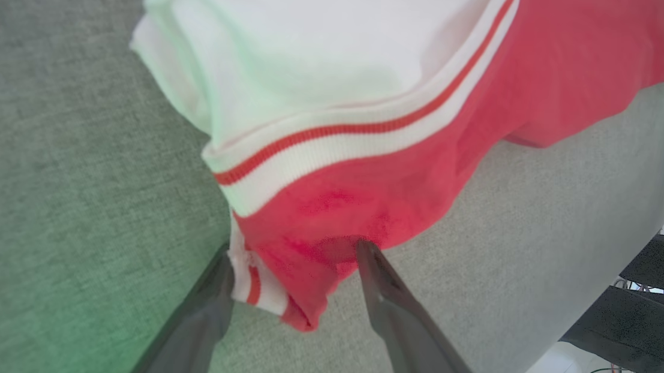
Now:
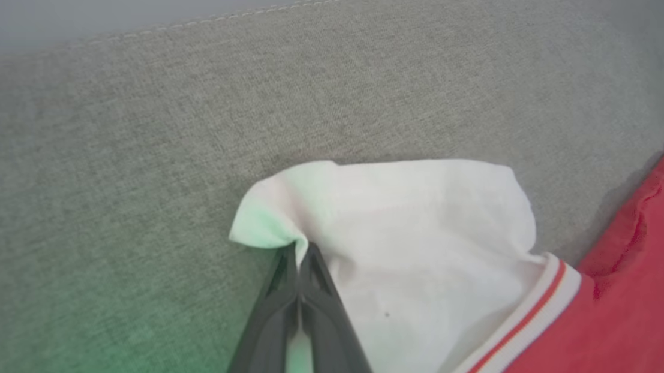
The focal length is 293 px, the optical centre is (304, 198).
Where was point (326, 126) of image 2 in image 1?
out of view
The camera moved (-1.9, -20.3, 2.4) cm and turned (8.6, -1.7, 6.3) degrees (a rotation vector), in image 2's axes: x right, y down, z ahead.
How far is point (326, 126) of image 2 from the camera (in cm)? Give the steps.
In image 1: out of view, so can't triangulate
Depth by eye ≈ 13.6 cm
